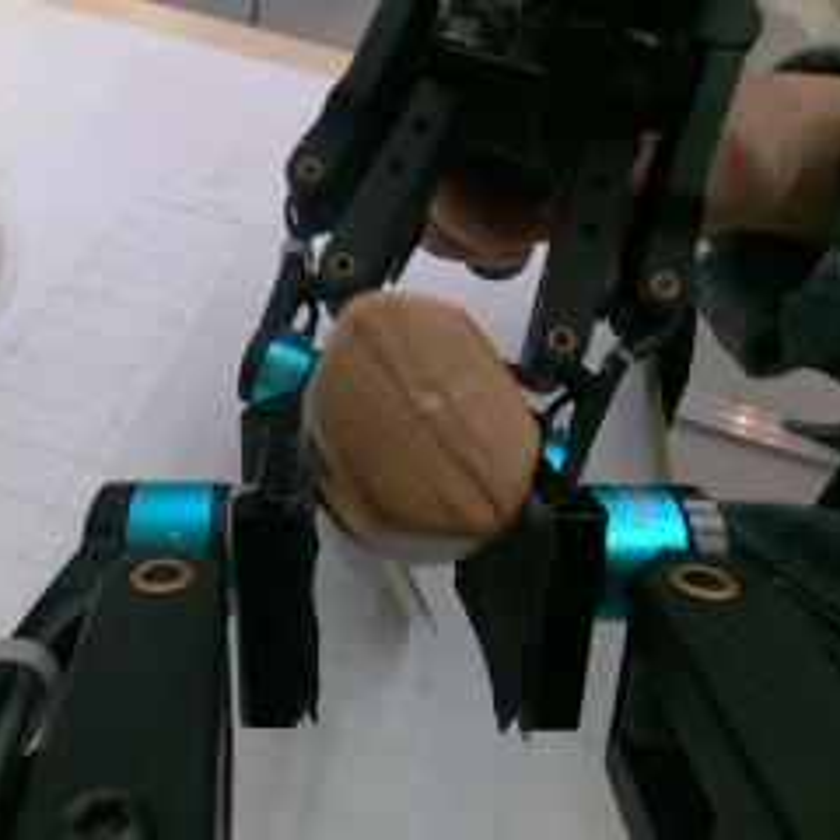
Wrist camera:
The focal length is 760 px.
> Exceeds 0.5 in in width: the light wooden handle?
Yes.
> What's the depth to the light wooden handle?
3.2 in.
